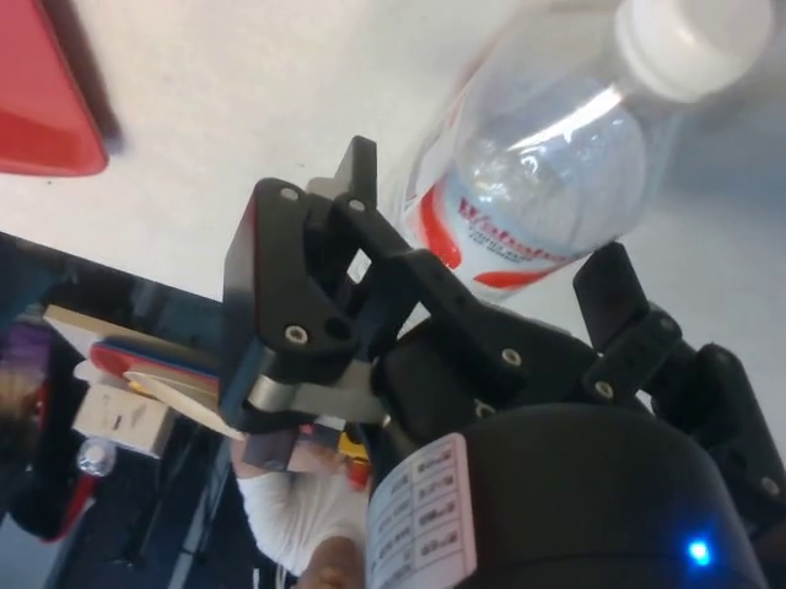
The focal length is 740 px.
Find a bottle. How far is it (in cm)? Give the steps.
Location: (538, 168)
Opposite edges: (493, 52), (660, 175)
Size in pixels = √((660 - 493)² + (175 - 52)²) = 207 px
Real size ≈ 6.3 cm
Depth = focal length × real size / size in pixels = 740 × 6.3 / 207 = 22.5 cm
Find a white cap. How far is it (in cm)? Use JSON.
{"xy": [689, 48], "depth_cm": 16.4}
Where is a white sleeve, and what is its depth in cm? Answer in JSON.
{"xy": [296, 512], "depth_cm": 183.9}
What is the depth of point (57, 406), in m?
2.562
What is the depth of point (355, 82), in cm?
28.5
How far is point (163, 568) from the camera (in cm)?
450.0
